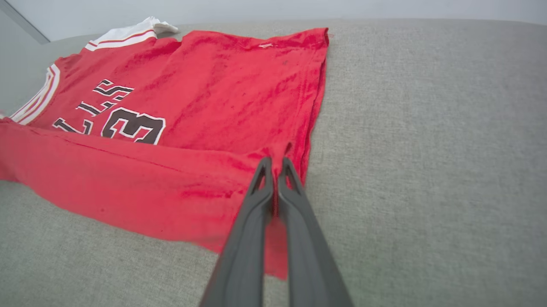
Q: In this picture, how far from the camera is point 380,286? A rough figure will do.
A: The camera is 12 cm from point 380,286.
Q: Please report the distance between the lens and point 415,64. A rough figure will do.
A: Roughly 21 cm.
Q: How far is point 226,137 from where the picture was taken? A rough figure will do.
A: Roughly 19 cm from the viewpoint.
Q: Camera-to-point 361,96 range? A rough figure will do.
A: About 20 cm.
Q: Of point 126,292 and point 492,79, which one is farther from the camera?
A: It would be point 492,79.
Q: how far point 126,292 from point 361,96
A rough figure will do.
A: roughly 25 cm
